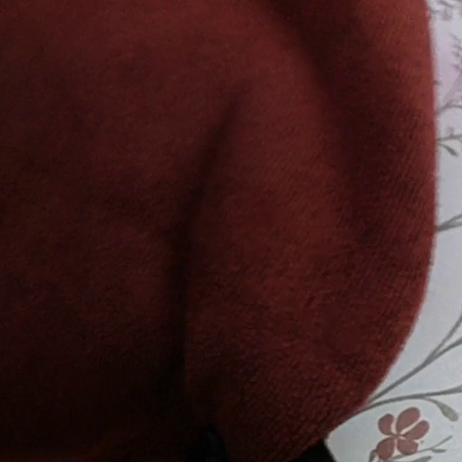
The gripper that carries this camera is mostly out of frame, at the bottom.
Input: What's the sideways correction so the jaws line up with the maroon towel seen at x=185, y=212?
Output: 1.8 cm to the left, approximately.
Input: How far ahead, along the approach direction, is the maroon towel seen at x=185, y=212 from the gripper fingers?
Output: 2.4 cm from the fingertips.
